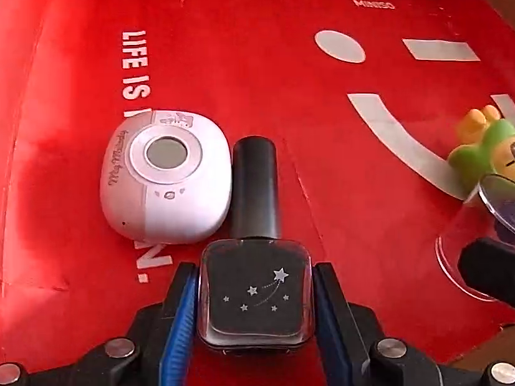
Dragging a cursor across the photo from the left edge to the right edge, which would it pass first, the white round gadget located at column 168, row 163 or the dark nail polish bottle located at column 254, row 297? Answer: the white round gadget
In a horizontally mirrored copy of this shot, the white round gadget located at column 168, row 163 sits on which side of the dark nail polish bottle located at column 254, row 297, left or right? Answer: right
Reading the image from its top edge downward, does the green toy located at column 493, row 146 come after the dark nail polish bottle located at column 254, row 297? Answer: no
